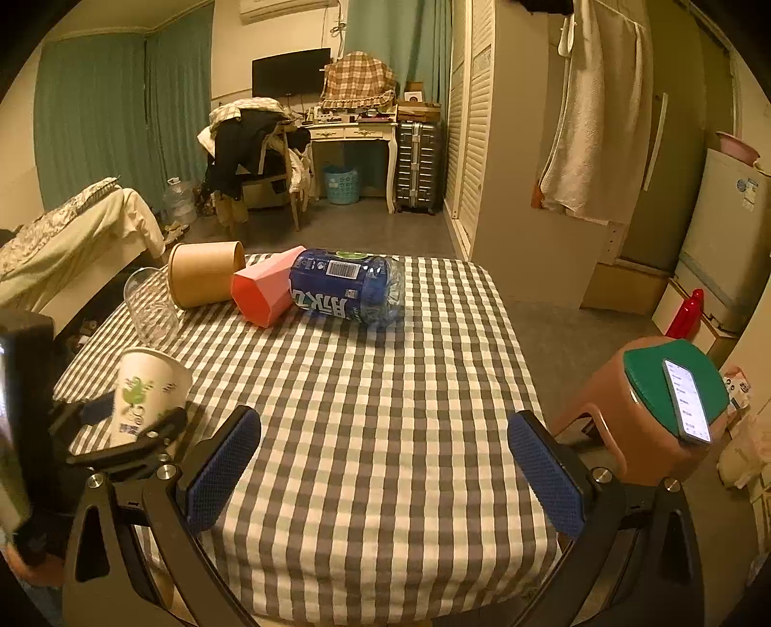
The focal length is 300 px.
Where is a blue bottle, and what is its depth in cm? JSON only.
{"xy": [354, 286], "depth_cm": 27.1}
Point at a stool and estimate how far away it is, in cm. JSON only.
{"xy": [622, 425], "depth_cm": 29.5}
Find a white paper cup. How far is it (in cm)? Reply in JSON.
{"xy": [153, 384], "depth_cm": 16.2}
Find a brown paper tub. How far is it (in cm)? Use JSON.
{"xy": [202, 270], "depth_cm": 29.3}
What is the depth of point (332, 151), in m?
2.219
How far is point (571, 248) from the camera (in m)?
1.040
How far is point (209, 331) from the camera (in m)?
0.298
